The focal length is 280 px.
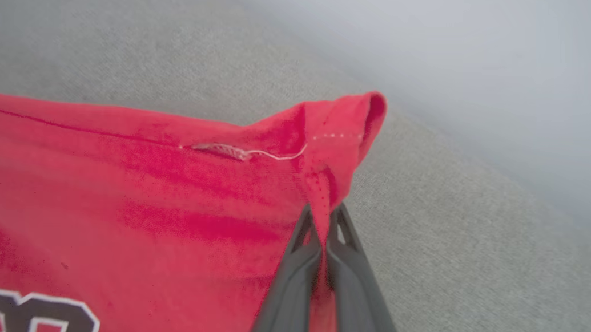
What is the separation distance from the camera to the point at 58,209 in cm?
20.9

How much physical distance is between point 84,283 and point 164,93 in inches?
6.76

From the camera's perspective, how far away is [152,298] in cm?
19.5

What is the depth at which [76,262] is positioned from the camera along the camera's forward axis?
20.5cm

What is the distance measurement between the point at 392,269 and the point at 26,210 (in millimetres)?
276

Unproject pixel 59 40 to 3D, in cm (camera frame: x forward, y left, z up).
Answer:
(31.0, 25.5, 13.6)

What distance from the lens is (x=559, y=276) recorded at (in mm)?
228

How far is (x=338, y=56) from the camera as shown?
40.9cm

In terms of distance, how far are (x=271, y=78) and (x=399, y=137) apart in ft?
0.467

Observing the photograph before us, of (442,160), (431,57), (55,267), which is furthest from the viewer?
(431,57)

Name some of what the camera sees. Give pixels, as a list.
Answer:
- garment [122, 182]

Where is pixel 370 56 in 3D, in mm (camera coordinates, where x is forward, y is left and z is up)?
(374, -102, 149)

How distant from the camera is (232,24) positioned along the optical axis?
312mm

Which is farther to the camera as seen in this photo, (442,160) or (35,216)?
(442,160)

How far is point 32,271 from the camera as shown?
0.656ft

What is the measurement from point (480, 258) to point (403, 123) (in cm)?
14.0

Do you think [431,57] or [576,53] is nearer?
[576,53]

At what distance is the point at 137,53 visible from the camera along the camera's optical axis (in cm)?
30.0
